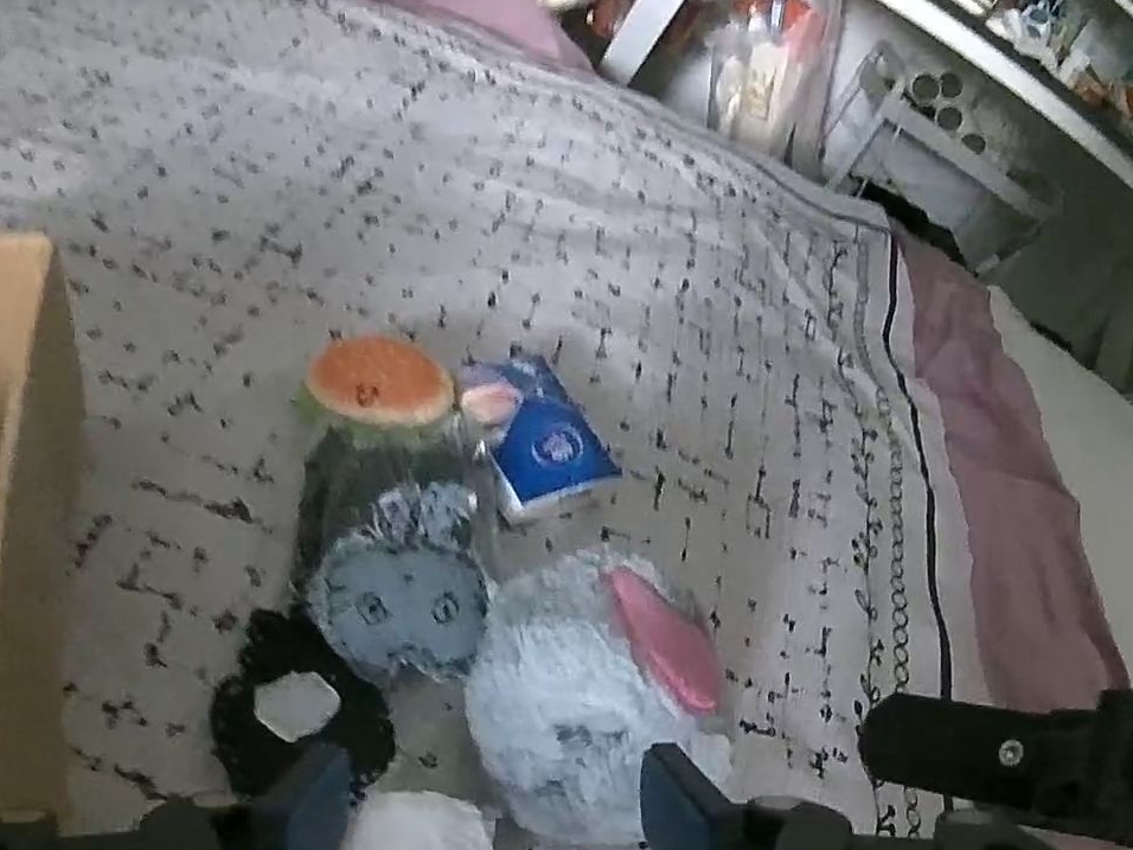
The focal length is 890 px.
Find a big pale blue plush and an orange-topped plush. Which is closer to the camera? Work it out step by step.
Big pale blue plush: pixel (580, 695), depth: about 24.5 cm
Orange-topped plush: pixel (373, 384), depth: about 33.9 cm
Depths: 24.5 < 33.9
Answer: big pale blue plush
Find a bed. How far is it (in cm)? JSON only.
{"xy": [388, 154], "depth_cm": 51.1}
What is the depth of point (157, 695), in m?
0.270
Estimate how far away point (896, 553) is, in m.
0.453
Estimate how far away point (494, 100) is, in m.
0.602
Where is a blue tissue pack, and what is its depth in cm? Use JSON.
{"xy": [551, 455], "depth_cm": 35.4}
